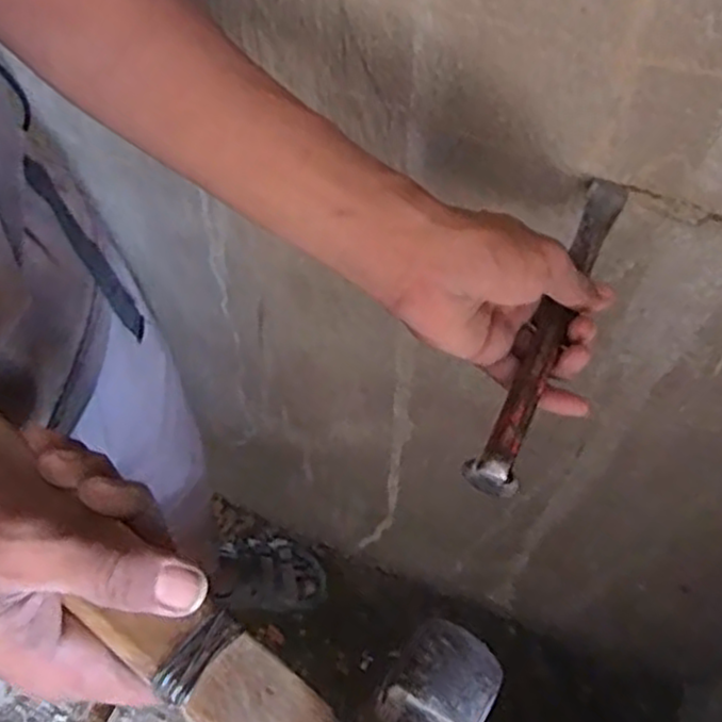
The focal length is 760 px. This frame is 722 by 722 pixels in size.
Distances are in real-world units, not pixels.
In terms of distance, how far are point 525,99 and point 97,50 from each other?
229 millimetres

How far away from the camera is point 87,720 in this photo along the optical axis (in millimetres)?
314

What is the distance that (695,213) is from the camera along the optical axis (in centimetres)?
44.8

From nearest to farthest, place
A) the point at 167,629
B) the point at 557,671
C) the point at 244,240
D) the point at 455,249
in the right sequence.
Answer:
the point at 167,629, the point at 455,249, the point at 244,240, the point at 557,671

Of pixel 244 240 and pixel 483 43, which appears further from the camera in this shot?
pixel 244 240

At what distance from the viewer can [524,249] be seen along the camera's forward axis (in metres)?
0.352

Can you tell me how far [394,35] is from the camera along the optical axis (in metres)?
0.431

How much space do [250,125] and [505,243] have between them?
131mm

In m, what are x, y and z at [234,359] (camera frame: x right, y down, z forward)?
(-0.146, -0.002, 0.876)

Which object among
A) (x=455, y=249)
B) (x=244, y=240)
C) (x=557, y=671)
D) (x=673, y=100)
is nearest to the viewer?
(x=455, y=249)

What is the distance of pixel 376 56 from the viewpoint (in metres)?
0.448

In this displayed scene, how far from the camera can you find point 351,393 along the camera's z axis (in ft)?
2.691

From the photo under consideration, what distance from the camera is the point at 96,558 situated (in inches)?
9.58

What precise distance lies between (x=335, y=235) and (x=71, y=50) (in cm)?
15.1

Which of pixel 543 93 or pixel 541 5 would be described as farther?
pixel 543 93

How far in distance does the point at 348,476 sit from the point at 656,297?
57.6 cm

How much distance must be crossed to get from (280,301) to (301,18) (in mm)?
318

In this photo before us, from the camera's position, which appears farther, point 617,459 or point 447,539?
point 447,539

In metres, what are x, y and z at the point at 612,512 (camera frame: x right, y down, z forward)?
(0.266, 0.160, 0.807)

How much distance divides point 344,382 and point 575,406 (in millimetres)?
440

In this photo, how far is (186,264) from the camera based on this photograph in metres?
0.749

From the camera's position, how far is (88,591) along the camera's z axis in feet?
0.803

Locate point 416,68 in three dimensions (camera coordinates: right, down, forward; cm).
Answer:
(3.2, -17.0, 44.2)
